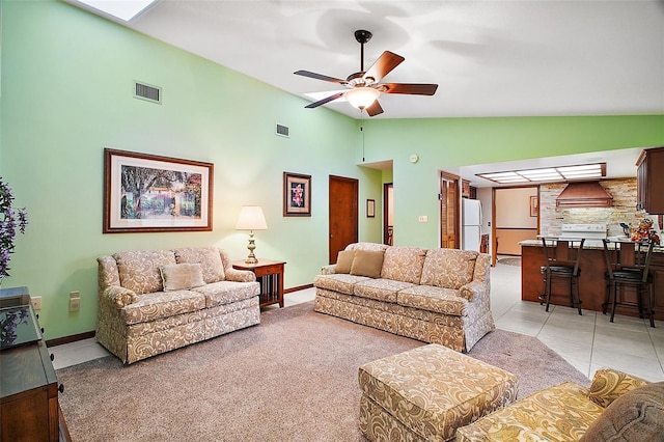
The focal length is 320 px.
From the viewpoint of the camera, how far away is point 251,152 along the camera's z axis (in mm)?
4766

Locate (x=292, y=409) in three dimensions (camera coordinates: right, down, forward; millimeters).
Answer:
(-259, 1221, 2105)

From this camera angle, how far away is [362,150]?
647cm

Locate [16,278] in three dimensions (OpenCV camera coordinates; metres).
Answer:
(-2.85, 0.52, 2.93)

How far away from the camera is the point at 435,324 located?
313cm

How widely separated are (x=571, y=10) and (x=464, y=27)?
0.72m

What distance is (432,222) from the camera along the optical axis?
18.2ft

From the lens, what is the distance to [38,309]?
3039 millimetres

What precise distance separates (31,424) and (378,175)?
22.0ft

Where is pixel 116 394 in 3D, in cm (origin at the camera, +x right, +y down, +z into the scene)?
(-151, 122, 227)

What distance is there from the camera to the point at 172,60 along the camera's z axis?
3900 millimetres

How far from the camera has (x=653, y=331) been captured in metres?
3.54

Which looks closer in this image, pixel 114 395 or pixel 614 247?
pixel 114 395

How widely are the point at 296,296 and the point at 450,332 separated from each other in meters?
2.70

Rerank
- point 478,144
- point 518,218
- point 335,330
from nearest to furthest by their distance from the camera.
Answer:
point 335,330, point 478,144, point 518,218

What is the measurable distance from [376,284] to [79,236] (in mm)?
3128

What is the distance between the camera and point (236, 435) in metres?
1.85

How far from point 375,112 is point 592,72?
2.01 m

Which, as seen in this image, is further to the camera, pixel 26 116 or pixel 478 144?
pixel 478 144

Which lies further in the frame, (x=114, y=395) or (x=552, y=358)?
(x=552, y=358)

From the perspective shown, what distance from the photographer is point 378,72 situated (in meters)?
2.68

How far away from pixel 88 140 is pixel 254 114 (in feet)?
6.98

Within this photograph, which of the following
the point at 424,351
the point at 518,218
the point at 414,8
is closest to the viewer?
the point at 424,351
